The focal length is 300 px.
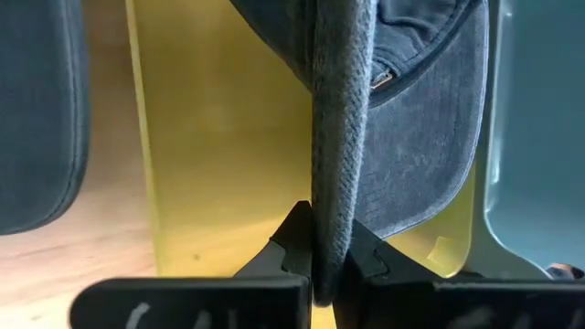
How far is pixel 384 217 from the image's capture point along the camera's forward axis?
154mm

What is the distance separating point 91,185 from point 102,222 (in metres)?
0.02

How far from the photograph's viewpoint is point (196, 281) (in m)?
0.03

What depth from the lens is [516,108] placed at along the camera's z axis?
317 mm

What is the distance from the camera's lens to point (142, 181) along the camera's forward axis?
0.14 metres

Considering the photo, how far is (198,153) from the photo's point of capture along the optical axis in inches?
6.16

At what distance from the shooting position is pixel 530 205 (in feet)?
1.02

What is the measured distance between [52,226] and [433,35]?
0.20 meters

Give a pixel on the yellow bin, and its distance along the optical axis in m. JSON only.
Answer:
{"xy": [220, 137], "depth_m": 0.161}

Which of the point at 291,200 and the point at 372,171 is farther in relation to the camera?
the point at 291,200

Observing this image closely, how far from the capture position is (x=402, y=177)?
0.16m

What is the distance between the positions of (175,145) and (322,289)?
0.11 metres

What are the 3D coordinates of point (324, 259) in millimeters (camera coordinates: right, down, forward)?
(8, 23, 74)

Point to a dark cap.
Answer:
(37, 110)

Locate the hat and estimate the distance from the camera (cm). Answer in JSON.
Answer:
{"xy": [331, 215], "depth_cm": 7.2}

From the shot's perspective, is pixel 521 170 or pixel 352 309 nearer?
pixel 352 309

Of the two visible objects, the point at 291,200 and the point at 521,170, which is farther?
the point at 521,170

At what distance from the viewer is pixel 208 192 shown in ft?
0.53

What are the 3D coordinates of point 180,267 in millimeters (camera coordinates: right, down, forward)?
(-62, 54, 159)

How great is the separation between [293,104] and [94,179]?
0.11m
